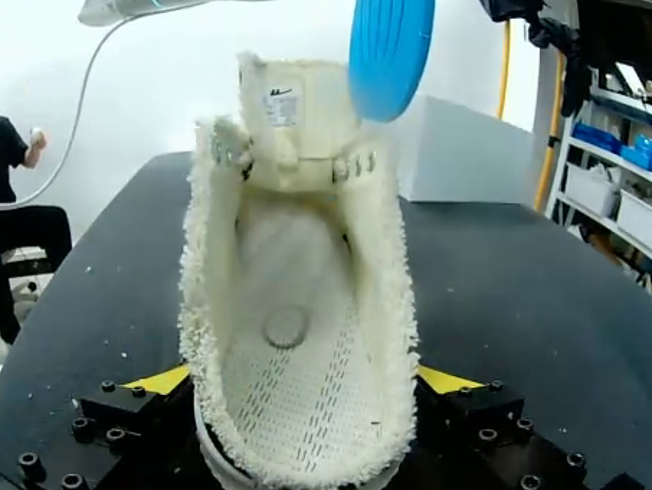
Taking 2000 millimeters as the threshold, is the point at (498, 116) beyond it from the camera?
no
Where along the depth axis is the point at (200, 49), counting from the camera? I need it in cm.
113.3
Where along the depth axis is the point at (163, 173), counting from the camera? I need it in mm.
426
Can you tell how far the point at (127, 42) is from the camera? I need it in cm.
96.6
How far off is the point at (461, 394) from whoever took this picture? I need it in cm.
7.5
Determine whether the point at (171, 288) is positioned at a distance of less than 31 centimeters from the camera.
yes
